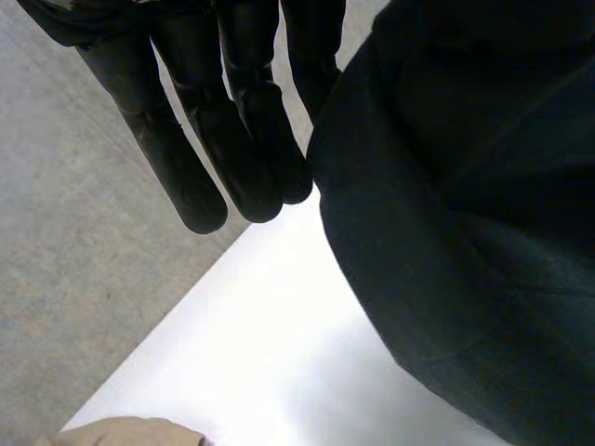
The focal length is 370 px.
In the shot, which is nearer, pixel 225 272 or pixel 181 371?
pixel 181 371

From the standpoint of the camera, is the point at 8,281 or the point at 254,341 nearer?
the point at 254,341

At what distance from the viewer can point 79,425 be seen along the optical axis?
1.854 ft

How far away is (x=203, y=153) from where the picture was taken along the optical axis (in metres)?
0.720

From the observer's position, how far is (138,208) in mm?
660

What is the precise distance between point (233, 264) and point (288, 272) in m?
0.197

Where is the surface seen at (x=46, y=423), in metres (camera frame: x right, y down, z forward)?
(-0.412, 0.324, 0.593)

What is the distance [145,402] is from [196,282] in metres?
0.262

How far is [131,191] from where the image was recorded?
0.655m

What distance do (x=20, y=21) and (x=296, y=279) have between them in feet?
1.977

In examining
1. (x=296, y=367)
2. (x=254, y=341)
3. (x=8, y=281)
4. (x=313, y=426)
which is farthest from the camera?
(x=8, y=281)

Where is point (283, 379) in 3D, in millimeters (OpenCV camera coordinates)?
(-14, 141, 333)

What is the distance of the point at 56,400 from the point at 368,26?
3.399ft

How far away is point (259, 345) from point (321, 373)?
10.8 centimetres

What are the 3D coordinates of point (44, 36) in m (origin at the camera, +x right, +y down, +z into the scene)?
(-0.416, -0.311, 0.592)

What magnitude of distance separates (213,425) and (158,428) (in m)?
0.053

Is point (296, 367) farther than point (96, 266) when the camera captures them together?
No

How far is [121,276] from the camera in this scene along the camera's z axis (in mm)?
646

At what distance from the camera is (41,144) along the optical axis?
0.589 metres

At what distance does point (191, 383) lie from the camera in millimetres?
436

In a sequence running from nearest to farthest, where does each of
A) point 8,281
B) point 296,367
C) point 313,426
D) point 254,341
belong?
point 313,426 < point 296,367 < point 254,341 < point 8,281

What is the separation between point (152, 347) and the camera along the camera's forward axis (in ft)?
1.987

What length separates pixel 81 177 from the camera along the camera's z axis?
617 millimetres
